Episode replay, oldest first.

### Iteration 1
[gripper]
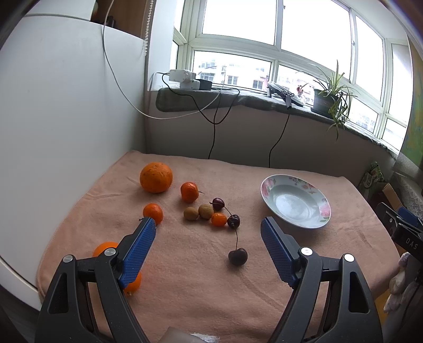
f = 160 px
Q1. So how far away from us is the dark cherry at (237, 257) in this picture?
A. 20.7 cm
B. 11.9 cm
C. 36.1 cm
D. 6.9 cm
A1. A


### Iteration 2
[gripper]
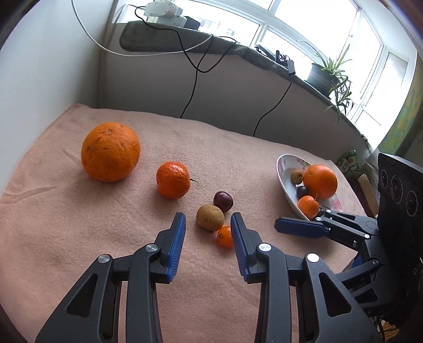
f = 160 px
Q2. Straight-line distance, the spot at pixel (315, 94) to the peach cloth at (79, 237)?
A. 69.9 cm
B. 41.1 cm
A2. A

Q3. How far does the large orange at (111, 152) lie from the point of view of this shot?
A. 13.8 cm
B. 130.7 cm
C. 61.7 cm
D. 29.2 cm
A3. A

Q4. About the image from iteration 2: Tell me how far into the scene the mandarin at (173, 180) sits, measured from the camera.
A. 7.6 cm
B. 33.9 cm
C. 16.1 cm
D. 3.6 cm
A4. C

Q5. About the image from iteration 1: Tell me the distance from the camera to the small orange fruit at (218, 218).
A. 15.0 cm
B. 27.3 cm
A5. B

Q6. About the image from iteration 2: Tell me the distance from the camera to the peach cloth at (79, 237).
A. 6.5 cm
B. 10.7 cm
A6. B

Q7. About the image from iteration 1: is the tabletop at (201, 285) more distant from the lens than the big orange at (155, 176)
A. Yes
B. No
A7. B

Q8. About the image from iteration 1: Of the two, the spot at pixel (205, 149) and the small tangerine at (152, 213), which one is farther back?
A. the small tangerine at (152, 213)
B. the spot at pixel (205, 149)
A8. B

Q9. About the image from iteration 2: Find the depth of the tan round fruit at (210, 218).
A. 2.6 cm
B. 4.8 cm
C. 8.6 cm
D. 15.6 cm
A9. D

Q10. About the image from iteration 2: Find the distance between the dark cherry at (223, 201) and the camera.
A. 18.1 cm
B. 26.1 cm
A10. A

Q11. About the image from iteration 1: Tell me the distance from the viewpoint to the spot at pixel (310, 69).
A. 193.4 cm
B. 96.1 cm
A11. B

